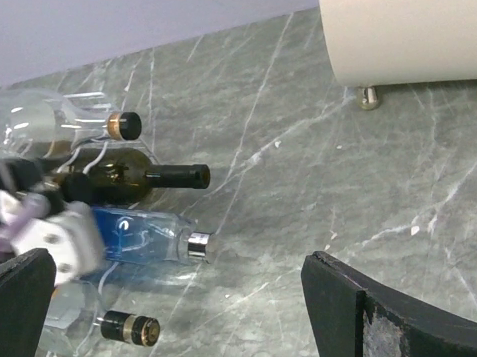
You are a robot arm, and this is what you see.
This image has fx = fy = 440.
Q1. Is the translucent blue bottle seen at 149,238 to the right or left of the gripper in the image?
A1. left

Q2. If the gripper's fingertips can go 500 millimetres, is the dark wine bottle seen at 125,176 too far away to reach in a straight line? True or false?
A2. false

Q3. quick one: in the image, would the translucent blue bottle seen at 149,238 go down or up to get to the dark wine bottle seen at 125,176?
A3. up

